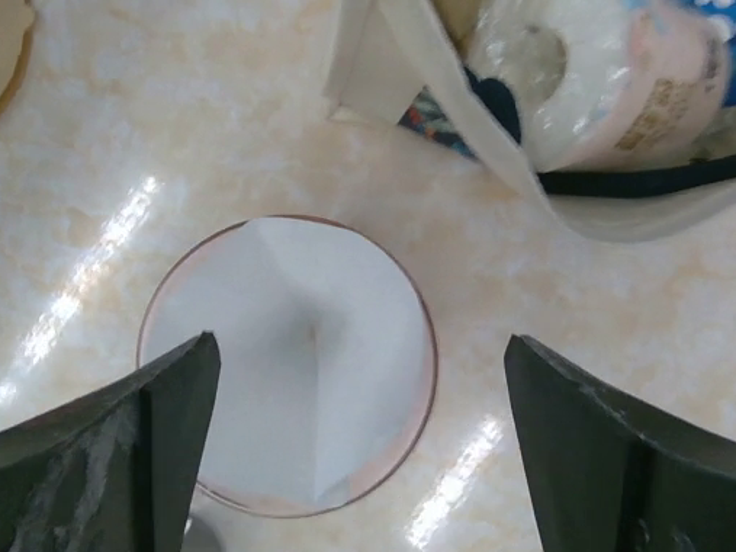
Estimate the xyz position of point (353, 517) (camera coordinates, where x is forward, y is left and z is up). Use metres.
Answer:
(0.425, 0.011, -0.180)

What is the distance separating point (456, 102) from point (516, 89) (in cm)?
10.4

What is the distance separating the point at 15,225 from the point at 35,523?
43.9 centimetres

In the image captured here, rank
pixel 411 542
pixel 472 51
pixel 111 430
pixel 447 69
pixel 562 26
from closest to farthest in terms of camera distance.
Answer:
1. pixel 111 430
2. pixel 447 69
3. pixel 562 26
4. pixel 472 51
5. pixel 411 542

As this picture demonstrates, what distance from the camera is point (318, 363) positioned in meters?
0.210

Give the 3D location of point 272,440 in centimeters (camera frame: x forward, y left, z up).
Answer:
(21.1, 3.5, -6.1)

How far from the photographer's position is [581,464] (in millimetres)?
96

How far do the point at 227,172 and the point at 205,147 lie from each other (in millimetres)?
26

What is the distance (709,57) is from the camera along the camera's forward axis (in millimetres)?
298

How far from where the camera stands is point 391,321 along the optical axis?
0.210 metres

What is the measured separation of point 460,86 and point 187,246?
0.952ft

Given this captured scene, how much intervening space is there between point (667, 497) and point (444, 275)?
14.33 inches

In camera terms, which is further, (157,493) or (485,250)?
(485,250)

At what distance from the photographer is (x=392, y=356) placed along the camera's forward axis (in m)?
0.209

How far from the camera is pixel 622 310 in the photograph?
1.409ft

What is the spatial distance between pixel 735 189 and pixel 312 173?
0.289 meters

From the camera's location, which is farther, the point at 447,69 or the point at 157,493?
the point at 447,69

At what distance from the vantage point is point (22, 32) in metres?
0.435

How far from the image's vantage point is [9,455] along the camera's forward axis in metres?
0.073

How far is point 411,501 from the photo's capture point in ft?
1.394

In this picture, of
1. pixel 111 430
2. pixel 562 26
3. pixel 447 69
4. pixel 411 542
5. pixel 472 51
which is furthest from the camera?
pixel 411 542

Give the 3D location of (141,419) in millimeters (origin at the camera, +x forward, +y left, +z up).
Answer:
(98, 39, -25)

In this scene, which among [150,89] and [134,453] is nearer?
[134,453]
